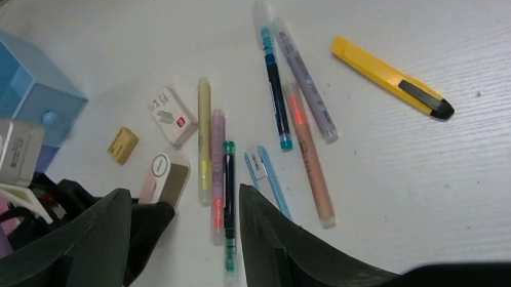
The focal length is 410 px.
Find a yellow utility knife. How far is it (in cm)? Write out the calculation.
Location: (389, 76)
Opposite edges: (333, 45), (452, 115)
Span in pixels = √((452 - 333)² + (115 - 45)²) = 138 px
Actual span ≈ 10.0 cm
Distance = focal length · actual span / span in pixels = 410 · 10.0 / 138 = 29.7 cm
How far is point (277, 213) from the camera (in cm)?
11.4
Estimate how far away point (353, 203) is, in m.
0.298
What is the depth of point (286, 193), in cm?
32.8
